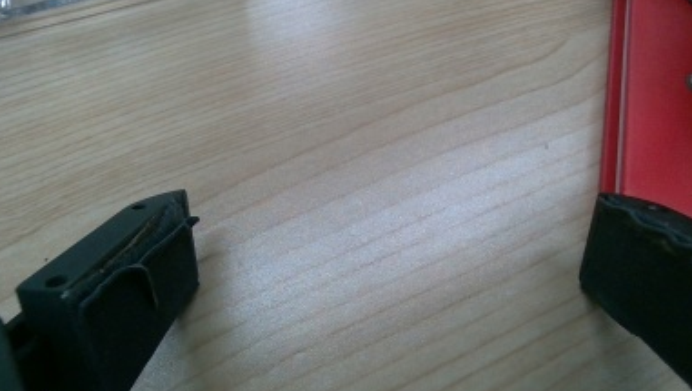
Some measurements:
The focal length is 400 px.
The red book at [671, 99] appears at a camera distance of 104 millimeters.
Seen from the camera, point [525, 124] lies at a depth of 114 millimeters.
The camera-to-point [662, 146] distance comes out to 98 millimeters.
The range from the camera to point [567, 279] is 95 millimeters.
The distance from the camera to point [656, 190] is 93 millimeters.
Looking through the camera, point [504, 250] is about 98 millimeters away.
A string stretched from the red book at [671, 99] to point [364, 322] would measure 100 millimeters.
